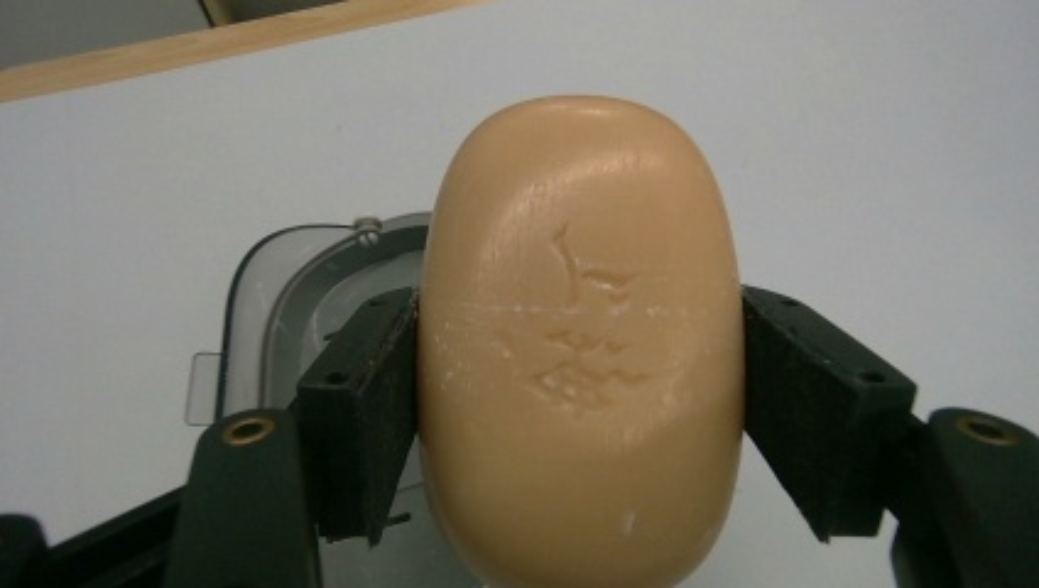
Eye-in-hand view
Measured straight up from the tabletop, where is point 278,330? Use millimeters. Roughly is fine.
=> 35
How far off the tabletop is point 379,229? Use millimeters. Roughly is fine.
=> 49
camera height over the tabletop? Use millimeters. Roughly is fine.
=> 189
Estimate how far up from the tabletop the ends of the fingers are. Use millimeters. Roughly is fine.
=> 90
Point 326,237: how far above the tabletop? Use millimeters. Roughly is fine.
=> 49
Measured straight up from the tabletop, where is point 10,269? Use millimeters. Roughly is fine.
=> 0
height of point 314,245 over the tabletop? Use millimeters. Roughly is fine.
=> 49
